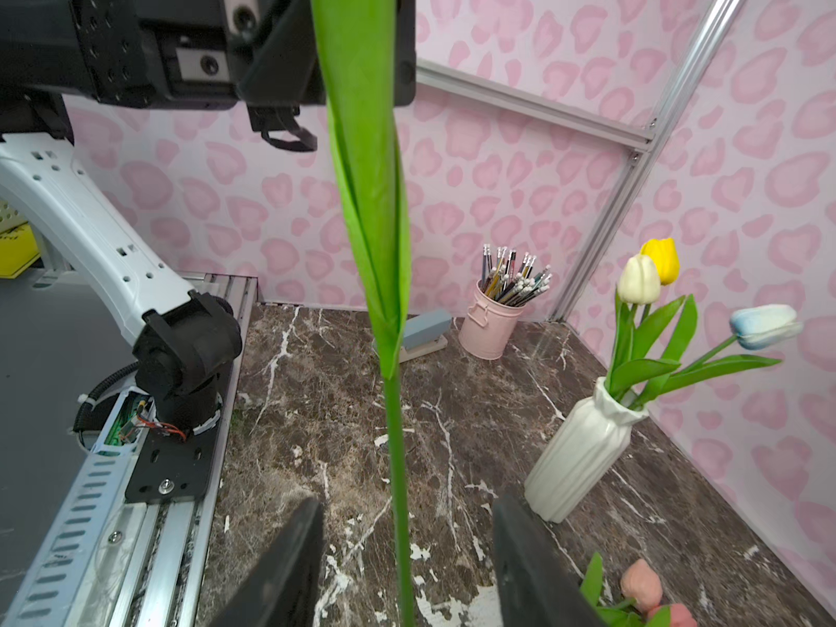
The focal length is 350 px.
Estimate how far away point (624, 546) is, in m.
0.43
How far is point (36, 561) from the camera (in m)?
0.29
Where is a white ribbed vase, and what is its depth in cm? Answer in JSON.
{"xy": [588, 442], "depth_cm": 36.4}
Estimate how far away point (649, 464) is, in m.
0.55
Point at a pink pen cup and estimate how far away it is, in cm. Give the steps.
Pixel: (490, 321)
Endpoints: (472, 353), (497, 302)
Size in the image = sqrt((497 - 472)^2 + (353 - 302)^2) = 57 px
Actual size: about 10.6 cm
Depth = focal length * actual size / size in the image = 350 * 10.6 / 57 = 65.1 cm
